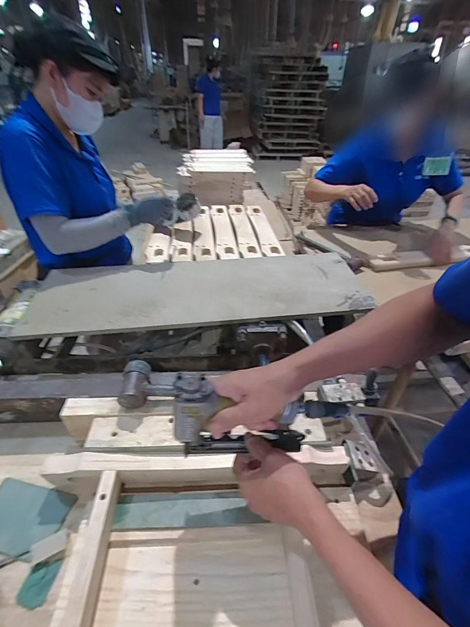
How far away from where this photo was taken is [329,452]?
0.516m

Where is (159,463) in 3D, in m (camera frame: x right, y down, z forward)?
(-0.119, 0.238, 0.493)

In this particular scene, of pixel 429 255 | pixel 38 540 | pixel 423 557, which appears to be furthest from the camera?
pixel 429 255

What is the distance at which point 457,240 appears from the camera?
4.205 feet

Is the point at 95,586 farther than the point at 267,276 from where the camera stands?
No

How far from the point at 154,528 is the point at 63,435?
268 mm

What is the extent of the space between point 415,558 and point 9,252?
7.188 ft

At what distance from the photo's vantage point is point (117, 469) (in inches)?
18.97

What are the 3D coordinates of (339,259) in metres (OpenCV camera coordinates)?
(0.304, -0.158, 0.905)

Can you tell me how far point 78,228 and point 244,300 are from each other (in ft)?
1.618

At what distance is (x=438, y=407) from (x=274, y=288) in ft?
3.479

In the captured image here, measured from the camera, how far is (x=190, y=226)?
3.737 ft

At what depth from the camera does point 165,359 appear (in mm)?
741

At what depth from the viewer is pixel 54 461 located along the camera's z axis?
1.627 ft

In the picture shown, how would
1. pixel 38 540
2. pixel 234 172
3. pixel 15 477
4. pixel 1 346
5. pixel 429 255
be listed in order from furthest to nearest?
pixel 234 172 > pixel 429 255 > pixel 1 346 > pixel 15 477 > pixel 38 540

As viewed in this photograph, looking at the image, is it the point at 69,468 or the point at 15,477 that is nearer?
the point at 69,468

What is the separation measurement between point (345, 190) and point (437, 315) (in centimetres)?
89.0

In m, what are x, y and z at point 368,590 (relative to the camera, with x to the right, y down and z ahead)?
(0.126, 0.261, 0.293)

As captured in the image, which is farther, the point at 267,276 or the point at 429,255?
the point at 429,255

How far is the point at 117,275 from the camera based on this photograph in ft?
2.769

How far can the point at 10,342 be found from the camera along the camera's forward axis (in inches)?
26.33

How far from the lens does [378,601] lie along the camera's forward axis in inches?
11.27

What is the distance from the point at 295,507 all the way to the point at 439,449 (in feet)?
0.575
